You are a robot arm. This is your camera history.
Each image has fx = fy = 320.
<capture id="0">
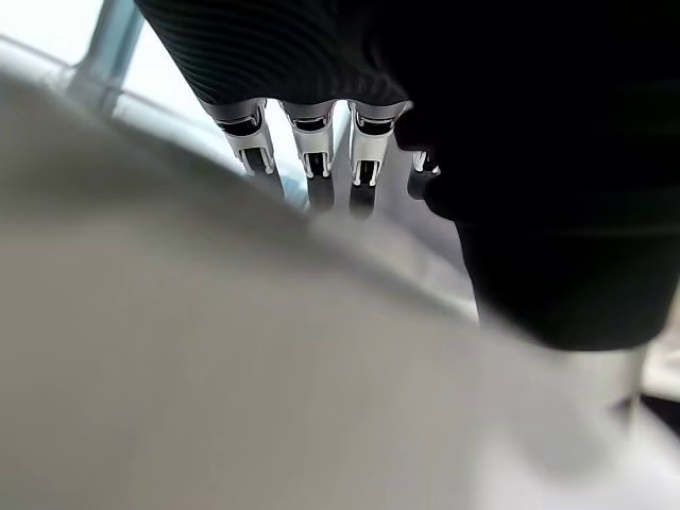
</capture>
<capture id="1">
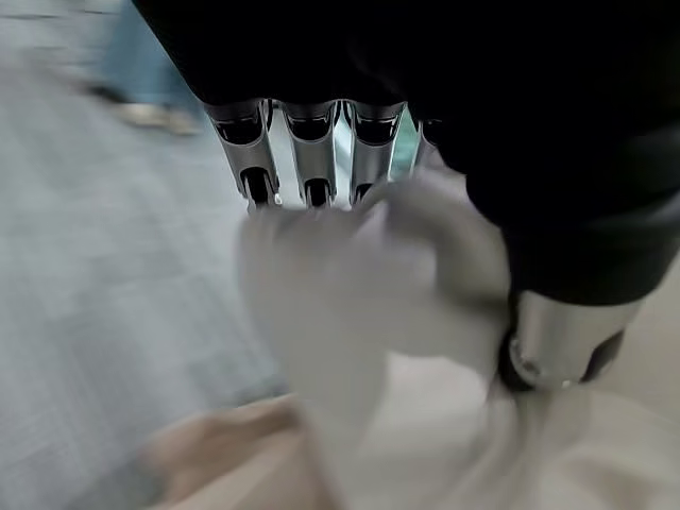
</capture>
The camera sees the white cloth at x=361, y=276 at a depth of 10.0 centimeters.
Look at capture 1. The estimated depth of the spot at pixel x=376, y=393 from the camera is 9.5 centimeters.
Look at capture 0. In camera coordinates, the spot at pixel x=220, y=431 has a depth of 8.3 centimeters.
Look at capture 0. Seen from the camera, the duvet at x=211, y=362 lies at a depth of 9.0 centimeters.
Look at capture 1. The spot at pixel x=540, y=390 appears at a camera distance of 10.2 centimeters.
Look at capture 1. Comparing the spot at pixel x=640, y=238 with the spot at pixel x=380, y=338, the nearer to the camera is the spot at pixel x=640, y=238.
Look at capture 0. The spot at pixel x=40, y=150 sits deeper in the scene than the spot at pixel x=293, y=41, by 4.3 centimeters.
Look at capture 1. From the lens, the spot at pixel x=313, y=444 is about 10.9 centimeters away.
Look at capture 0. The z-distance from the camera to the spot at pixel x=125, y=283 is 9.2 centimeters.
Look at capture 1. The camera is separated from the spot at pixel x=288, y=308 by 10.9 centimeters.
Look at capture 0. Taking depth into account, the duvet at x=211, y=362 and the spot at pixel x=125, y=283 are 3.4 centimeters apart.
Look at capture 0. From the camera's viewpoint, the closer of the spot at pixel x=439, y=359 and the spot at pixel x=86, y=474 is the spot at pixel x=86, y=474.
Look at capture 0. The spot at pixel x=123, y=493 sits 7.1 centimeters from the camera.
